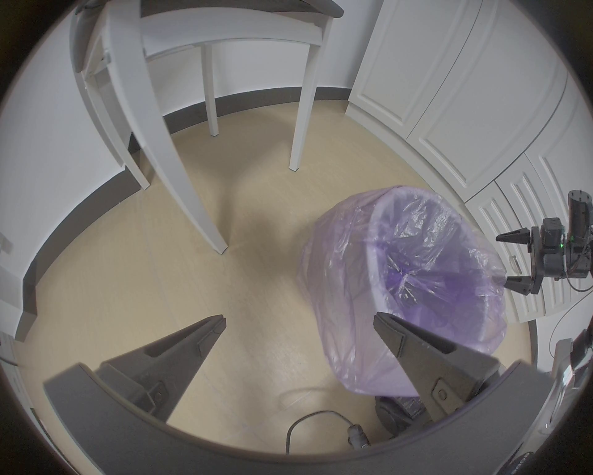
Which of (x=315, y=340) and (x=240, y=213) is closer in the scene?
(x=315, y=340)

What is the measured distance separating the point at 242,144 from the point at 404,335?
2.120 ft

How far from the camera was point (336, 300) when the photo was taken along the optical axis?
0.133 meters

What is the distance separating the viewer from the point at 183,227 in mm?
353

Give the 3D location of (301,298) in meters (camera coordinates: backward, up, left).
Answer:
(-0.332, -0.129, -0.013)

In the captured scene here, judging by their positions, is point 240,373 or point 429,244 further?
point 240,373

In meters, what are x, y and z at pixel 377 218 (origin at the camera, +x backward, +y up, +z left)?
(-0.146, 0.019, -0.081)

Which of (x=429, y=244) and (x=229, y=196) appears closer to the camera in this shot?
(x=429, y=244)

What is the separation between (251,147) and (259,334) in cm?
57.2

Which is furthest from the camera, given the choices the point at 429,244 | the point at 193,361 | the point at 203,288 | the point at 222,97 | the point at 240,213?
the point at 222,97

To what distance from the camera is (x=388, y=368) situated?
3.84 inches

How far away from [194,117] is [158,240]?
0.570 m

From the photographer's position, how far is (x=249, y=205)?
1.342 ft

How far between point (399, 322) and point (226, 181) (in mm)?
493

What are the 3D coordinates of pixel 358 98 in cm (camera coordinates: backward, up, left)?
(-63.8, 73.1, -33.2)

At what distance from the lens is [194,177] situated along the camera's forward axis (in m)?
0.424

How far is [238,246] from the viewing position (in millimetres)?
358

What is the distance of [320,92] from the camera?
0.763m

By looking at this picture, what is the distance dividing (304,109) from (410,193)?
0.306m

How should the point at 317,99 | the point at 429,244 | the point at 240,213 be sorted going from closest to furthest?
the point at 429,244, the point at 240,213, the point at 317,99

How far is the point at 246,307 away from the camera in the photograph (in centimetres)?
30.6

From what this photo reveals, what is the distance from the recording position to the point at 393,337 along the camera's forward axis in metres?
0.064

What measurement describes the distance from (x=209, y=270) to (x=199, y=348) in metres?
0.297
